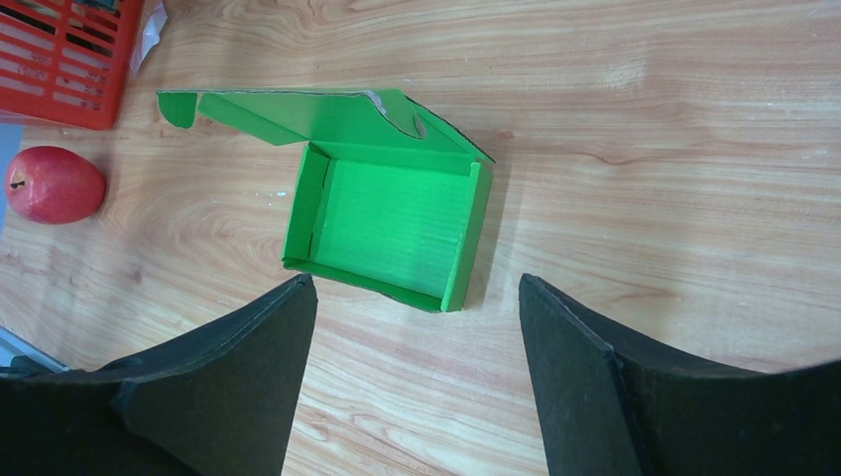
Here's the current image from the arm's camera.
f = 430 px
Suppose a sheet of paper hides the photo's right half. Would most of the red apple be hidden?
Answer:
no
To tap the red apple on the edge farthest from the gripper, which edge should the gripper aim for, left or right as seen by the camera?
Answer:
left
